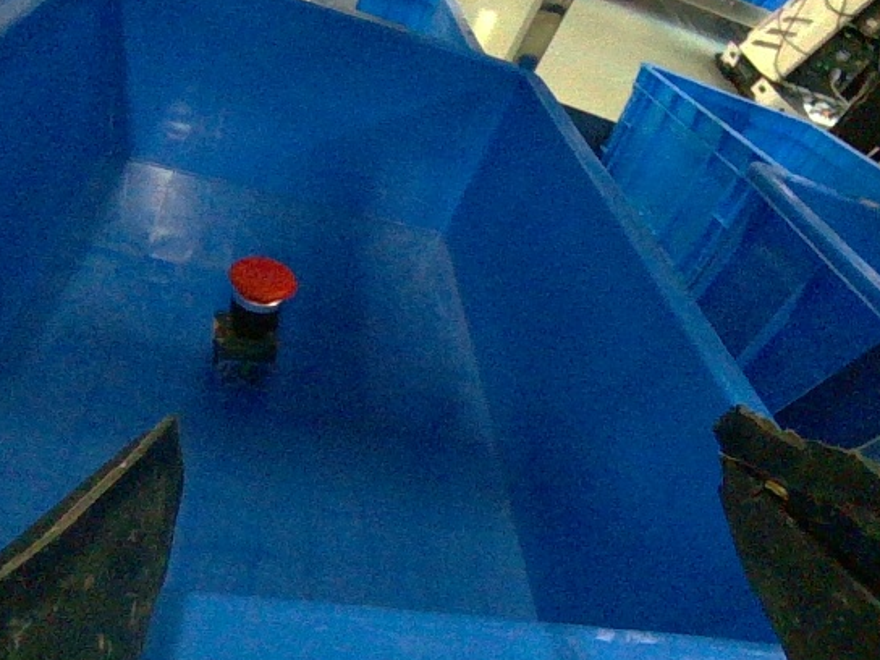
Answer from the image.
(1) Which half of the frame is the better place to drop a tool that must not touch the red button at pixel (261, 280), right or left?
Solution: Right
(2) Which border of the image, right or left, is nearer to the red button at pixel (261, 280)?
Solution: Left
